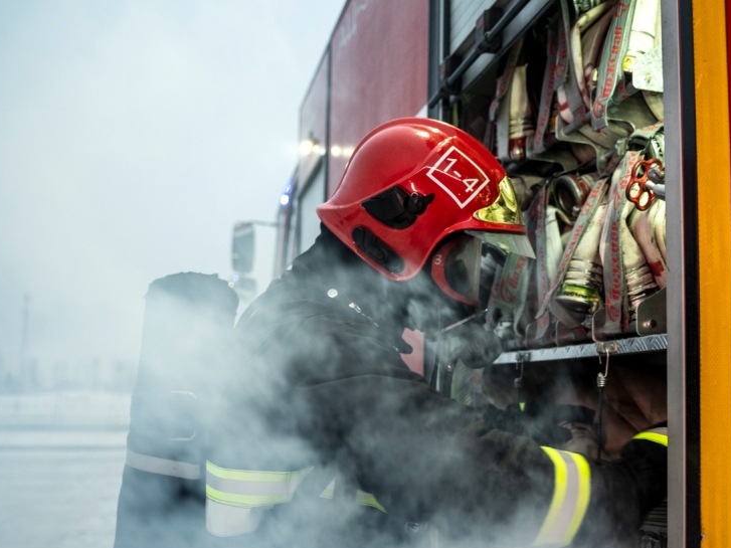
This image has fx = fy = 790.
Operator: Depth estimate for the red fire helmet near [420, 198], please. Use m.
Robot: 1.37 meters
